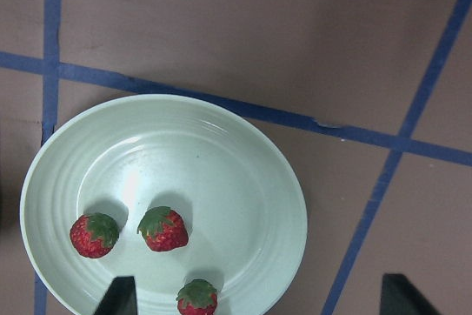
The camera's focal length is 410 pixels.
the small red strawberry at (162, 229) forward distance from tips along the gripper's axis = 0.114 m
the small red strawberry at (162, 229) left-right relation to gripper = Left
